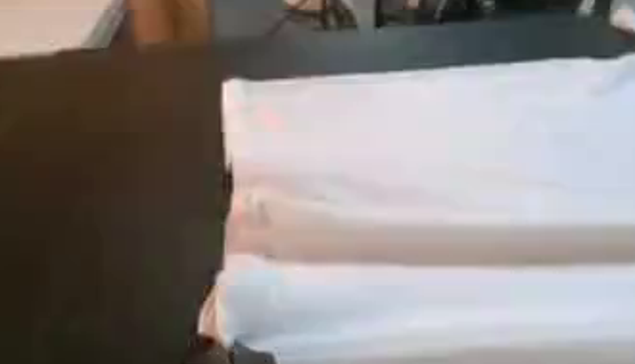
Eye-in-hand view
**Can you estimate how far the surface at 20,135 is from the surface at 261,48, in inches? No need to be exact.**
10 inches

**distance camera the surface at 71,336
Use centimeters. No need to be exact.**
25 centimeters

